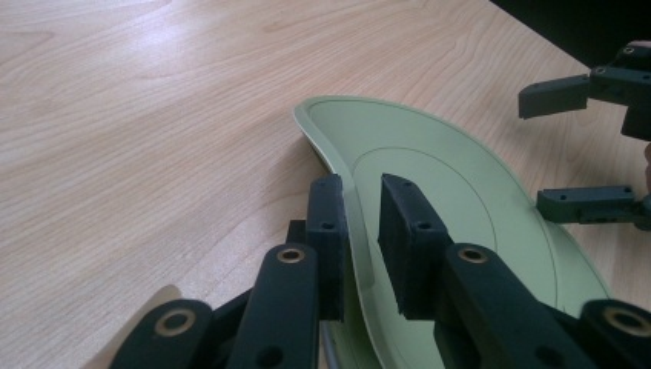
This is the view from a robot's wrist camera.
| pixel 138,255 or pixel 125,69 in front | pixel 138,255 |
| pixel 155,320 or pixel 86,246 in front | pixel 155,320 |
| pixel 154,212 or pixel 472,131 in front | pixel 154,212 |
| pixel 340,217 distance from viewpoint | 80 millimetres |
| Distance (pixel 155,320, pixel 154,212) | 97 millimetres |
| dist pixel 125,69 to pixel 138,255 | 106 millimetres |
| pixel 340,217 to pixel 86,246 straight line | 108 millimetres |
